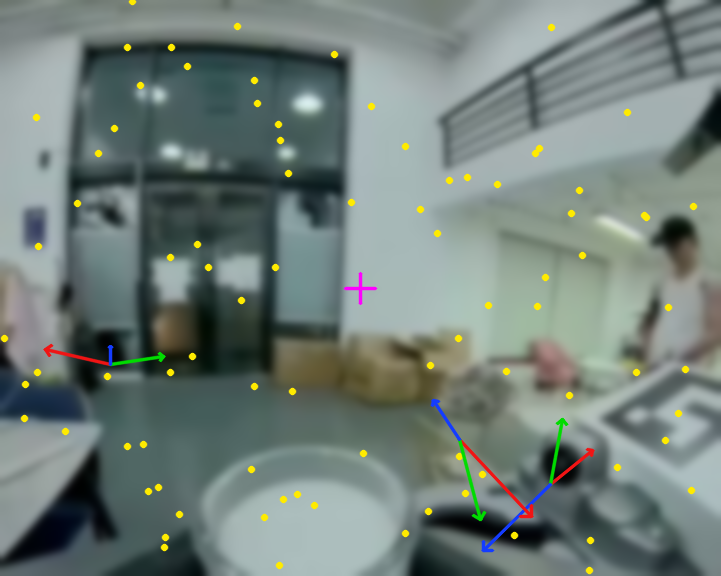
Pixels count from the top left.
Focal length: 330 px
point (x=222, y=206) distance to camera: 4.1 meters
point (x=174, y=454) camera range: 1.9 meters
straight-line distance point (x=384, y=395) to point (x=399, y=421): 0.4 meters
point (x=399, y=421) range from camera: 3.0 meters
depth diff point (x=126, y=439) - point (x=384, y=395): -1.4 meters
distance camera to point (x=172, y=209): 3.8 meters
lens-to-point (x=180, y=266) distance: 3.9 meters
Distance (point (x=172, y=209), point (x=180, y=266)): 0.7 meters
